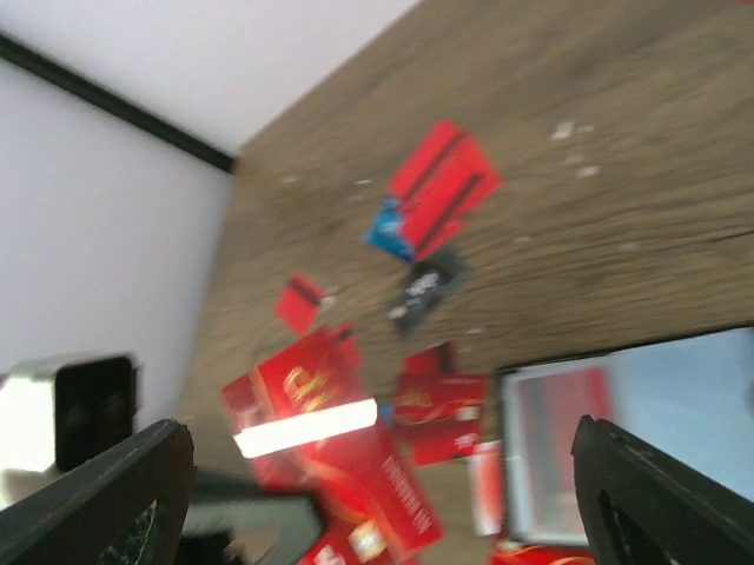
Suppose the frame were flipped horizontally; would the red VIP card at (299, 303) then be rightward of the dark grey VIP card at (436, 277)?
yes
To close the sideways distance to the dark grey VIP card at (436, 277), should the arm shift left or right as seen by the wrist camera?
right
